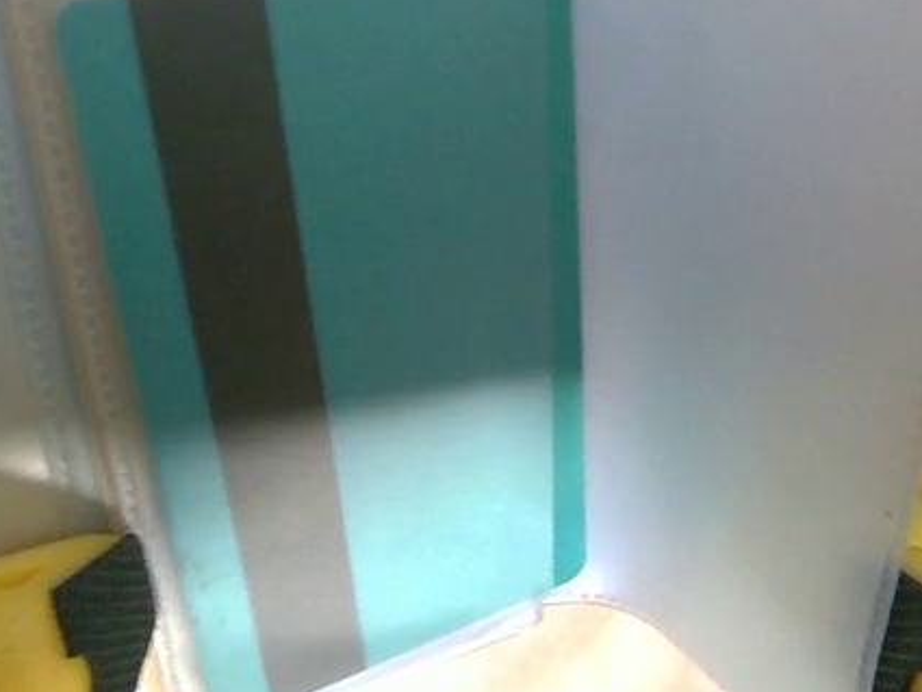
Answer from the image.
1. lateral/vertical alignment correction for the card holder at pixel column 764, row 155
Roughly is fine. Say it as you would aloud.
twenty-five millimetres to the right; forty-six millimetres up
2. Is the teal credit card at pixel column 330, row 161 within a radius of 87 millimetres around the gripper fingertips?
yes
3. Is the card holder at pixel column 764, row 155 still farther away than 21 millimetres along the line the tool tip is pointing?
no
